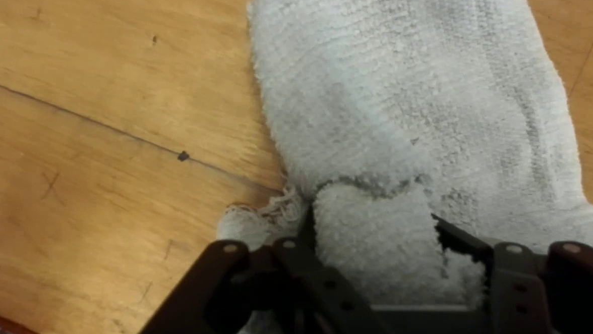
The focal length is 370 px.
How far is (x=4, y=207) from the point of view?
18.1 cm

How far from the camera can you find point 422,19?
153mm

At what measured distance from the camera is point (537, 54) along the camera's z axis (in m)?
0.153

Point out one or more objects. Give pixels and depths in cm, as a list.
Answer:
- white terry cloth (429, 100): 15.4 cm

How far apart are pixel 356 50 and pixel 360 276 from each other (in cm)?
8.9

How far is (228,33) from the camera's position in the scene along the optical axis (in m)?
0.168

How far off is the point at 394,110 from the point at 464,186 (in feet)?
0.140

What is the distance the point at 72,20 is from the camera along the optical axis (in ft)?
0.566

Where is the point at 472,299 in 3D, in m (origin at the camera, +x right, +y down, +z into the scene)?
(0.054, 0.041, 0.112)

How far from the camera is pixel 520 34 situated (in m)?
0.152

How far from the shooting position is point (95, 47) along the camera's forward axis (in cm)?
17.3

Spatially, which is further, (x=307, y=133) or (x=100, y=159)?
(x=100, y=159)

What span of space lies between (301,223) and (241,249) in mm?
35

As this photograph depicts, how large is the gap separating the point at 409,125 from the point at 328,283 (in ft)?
0.275

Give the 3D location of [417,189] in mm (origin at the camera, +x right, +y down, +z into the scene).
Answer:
(45, 9, 138)

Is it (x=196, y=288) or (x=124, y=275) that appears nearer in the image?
(x=196, y=288)

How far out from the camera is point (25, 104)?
0.177 metres

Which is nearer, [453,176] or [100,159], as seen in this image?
[453,176]
